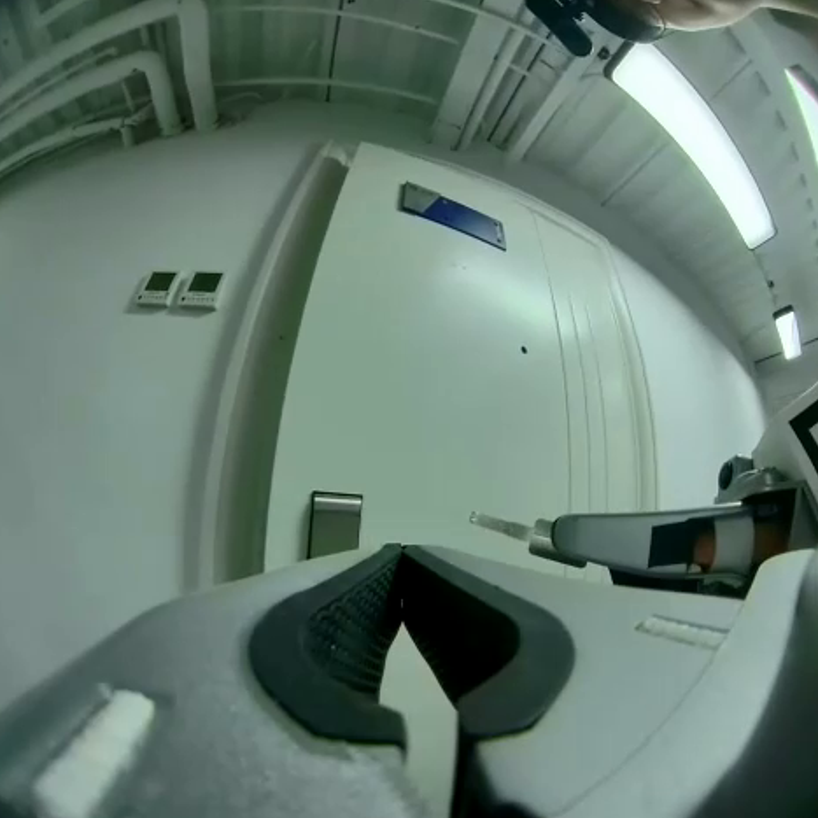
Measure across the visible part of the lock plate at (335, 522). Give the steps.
True size ~ 6.7 cm
Opposite edges: (308, 524), (359, 527)
Apparent size = sqrt((359 - 308)**2 + (527 - 524)**2) = 51 px
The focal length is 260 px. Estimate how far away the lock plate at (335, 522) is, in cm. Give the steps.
Depth = focal length * true size / apparent size = 260 * 6.7 / 51 = 34.2 cm
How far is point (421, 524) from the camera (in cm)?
36.9
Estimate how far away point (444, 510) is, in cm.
38.4
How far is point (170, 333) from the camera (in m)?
0.374
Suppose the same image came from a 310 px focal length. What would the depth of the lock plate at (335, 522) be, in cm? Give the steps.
Depth = focal length * true size / apparent size = 310 * 6.7 / 51 = 40.7 cm
